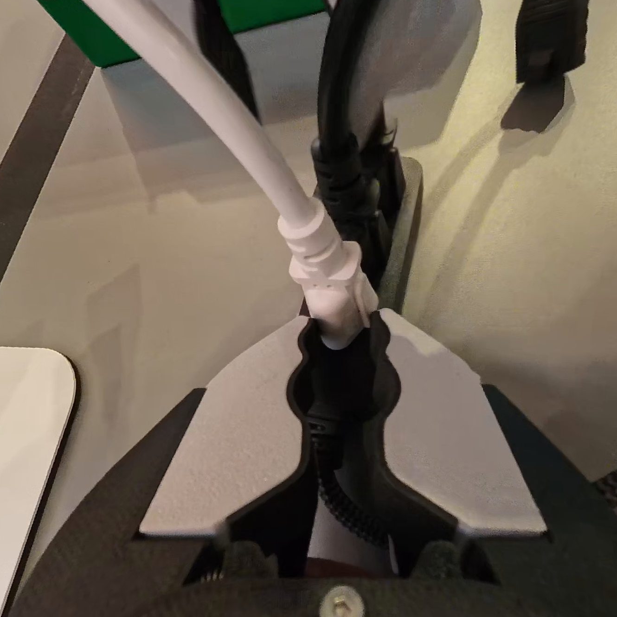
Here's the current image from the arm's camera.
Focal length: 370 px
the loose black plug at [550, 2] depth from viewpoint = 17.6 centimetres
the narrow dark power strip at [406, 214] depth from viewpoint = 16.5 centimetres
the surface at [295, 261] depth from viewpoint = 12.4 centimetres
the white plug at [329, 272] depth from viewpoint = 11.6 centimetres
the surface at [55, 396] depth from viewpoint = 19.6 centimetres
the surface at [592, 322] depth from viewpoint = 14.2 centimetres
